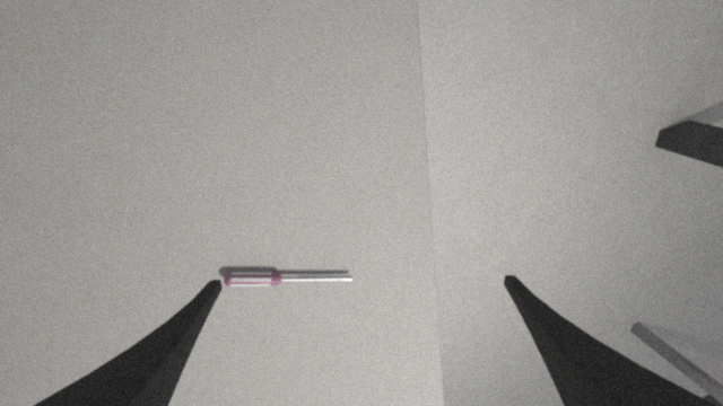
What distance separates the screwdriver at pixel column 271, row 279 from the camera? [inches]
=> 12.1 inches.
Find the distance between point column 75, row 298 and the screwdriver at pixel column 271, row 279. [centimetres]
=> 15.0 centimetres.
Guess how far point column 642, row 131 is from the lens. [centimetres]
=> 141.4 centimetres.
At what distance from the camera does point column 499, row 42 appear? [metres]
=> 1.012 metres.
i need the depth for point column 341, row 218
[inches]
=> 12.4 inches.
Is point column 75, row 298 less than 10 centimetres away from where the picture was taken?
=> No.
